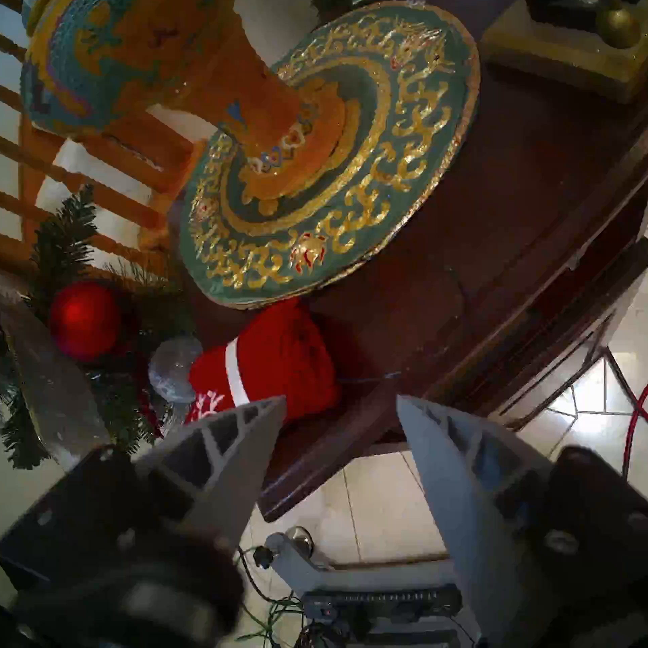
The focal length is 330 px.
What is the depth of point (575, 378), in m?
0.572
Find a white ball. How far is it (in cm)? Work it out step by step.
Position in the image: (172, 361)
Endpoints: (168, 401), (178, 336)
Apparent span = √((178 − 168)² + (401 − 336)²) = 66 px
Actual span ≈ 7.4 cm
Depth = focal length × actual span / apparent span = 330 × 7.4 / 66 = 37.0 cm
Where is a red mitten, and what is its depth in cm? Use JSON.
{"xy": [280, 356], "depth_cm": 12.7}
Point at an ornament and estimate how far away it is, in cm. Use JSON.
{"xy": [85, 310], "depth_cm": 24.8}
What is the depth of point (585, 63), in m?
0.107
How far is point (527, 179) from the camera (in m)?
0.126
